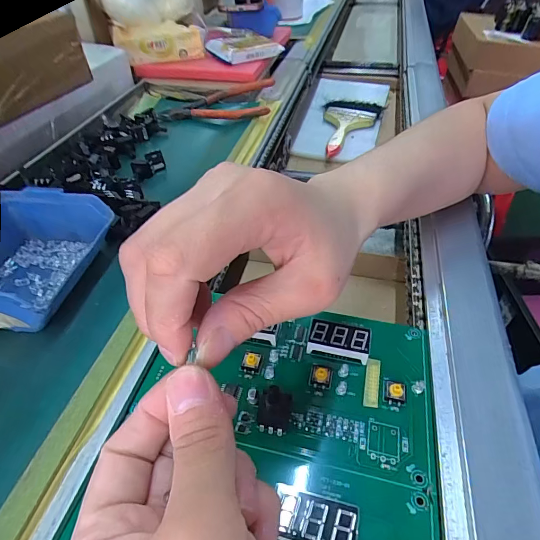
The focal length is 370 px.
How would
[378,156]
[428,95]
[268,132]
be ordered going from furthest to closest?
1. [428,95]
2. [268,132]
3. [378,156]

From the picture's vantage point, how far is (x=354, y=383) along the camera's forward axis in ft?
0.734

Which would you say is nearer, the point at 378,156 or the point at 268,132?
the point at 378,156

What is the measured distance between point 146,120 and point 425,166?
1.178 feet

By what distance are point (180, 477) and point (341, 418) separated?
126mm

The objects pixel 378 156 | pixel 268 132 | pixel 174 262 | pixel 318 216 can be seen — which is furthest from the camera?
pixel 268 132

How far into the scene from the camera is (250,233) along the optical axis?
126 mm

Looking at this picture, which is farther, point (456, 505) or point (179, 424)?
point (456, 505)

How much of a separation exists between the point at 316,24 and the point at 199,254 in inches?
40.56

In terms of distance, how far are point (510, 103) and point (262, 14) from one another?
0.578 meters

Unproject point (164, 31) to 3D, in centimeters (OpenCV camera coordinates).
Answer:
(-16.6, -37.5, 58.3)

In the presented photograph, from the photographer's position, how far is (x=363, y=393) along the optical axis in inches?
8.62

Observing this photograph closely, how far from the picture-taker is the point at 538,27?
99.3 centimetres

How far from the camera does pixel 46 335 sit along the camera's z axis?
24.6cm

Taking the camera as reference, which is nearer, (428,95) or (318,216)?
(318,216)

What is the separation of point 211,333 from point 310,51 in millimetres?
781

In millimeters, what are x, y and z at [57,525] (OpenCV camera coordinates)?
(-98, 118, 171)

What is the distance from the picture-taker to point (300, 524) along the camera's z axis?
6.47 inches

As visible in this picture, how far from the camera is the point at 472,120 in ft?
0.926

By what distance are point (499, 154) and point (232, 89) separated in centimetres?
39.2

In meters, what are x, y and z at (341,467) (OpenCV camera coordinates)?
(0.037, 0.102, 0.191)

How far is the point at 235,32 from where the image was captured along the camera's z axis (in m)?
0.575

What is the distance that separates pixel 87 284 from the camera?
0.925 ft
